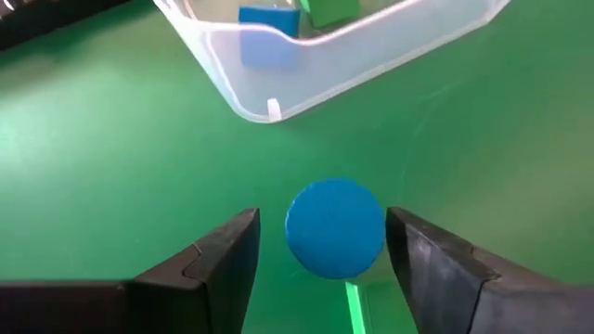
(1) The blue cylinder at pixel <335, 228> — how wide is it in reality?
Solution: ~3 centimeters
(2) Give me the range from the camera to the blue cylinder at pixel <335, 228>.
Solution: ~10 centimeters
